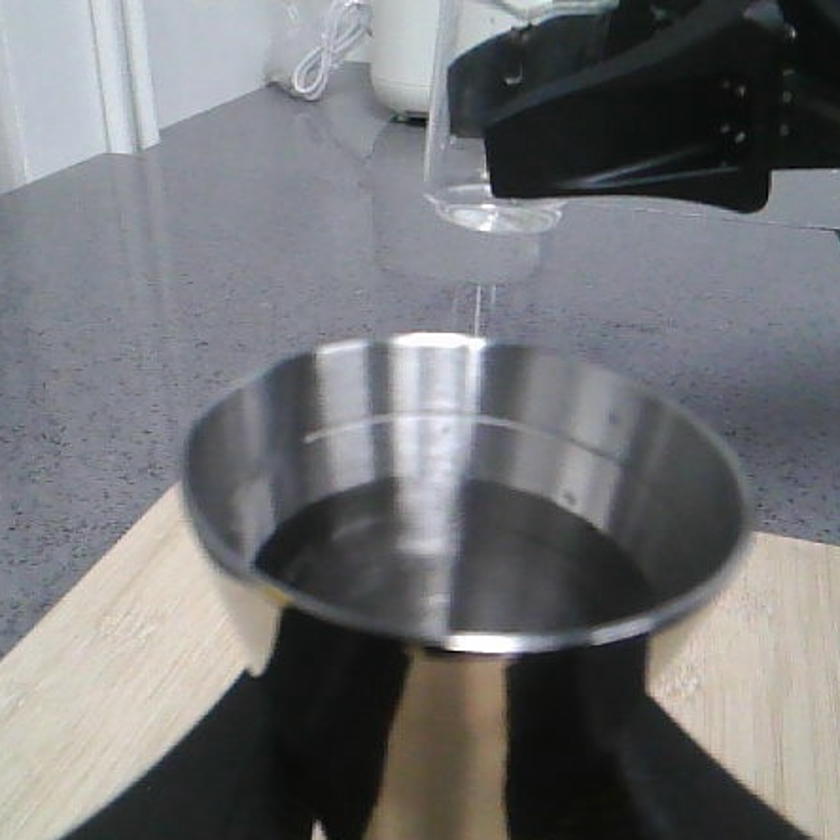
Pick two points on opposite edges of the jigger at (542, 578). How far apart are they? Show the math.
Real size ≈ 4.2 cm
Edge pixels: (258, 677), (748, 508)
Size in pixels = √((748 - 258)² + (677 - 508)²) = 518 px
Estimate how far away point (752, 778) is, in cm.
24.7
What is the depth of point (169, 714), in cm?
25.7
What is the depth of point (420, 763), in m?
0.069
